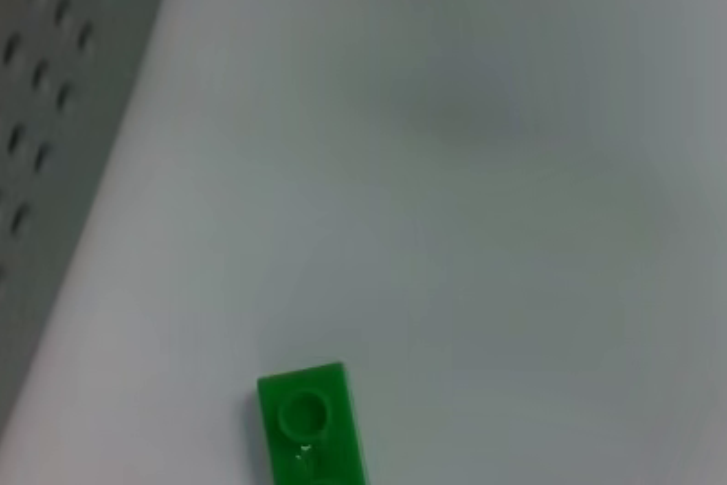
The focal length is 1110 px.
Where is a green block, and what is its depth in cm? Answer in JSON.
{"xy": [307, 412], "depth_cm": 20.0}
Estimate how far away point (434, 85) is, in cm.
21.9
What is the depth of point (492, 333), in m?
0.21
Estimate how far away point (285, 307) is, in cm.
21.2
